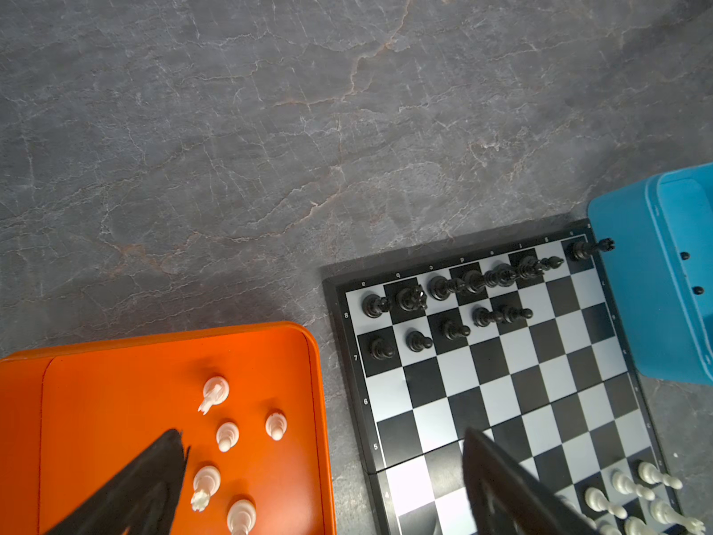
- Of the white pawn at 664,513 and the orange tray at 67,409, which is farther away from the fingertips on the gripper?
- the white pawn
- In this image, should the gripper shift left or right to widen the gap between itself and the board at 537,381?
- left
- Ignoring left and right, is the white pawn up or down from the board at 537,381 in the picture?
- down
